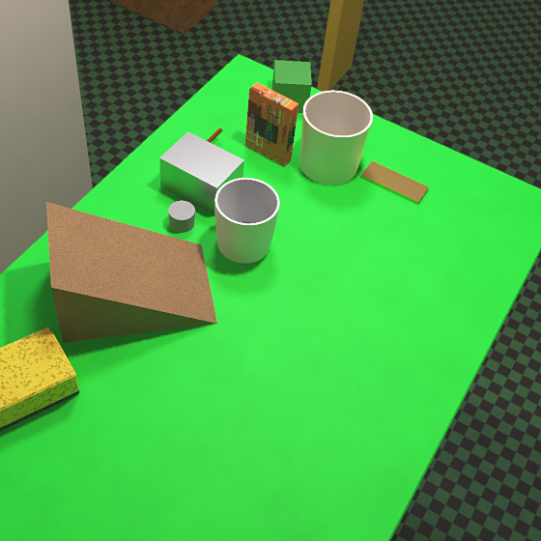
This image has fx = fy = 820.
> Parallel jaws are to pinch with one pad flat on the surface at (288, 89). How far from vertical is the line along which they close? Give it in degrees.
~89°
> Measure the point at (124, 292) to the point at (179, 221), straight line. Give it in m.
~0.158 metres
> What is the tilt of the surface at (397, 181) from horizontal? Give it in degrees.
~0°
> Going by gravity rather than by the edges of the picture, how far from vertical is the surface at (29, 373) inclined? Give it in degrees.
~90°
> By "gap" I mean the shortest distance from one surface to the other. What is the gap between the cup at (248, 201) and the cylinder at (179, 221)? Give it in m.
~0.033 metres
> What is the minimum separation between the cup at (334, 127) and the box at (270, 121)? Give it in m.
~0.007 metres
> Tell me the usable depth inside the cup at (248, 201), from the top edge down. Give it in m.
~0.073 metres
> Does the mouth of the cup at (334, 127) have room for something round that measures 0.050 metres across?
yes
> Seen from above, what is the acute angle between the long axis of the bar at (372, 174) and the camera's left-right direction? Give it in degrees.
~31°
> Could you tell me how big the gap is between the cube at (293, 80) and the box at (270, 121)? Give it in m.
~0.070 metres
